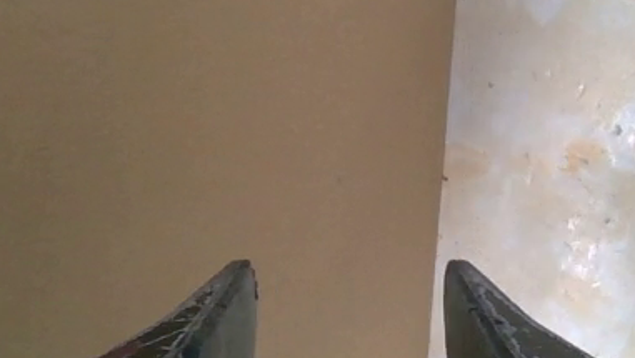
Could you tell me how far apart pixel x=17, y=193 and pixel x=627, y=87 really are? 18.4 centimetres.
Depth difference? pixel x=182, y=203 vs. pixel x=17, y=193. 3.0 centimetres.
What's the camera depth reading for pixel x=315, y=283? 22.3 centimetres.
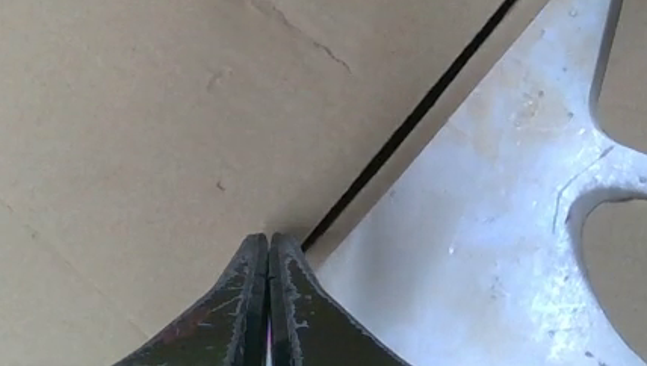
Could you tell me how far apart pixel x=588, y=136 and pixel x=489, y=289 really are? 5.6 centimetres.
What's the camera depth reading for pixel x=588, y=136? 19.9 centimetres.
